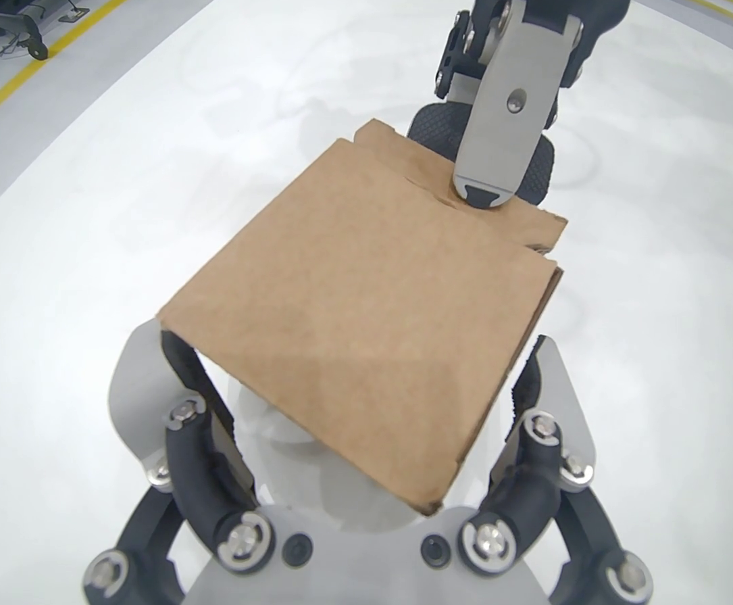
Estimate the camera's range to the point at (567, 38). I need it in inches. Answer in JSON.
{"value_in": 3}
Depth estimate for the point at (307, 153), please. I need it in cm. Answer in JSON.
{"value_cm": 22}
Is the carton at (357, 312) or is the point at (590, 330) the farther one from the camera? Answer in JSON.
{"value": "point at (590, 330)"}
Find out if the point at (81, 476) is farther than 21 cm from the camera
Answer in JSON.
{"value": false}
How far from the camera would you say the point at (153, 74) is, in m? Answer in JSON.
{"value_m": 0.24}
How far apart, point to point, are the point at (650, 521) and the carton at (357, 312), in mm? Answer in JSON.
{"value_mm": 177}
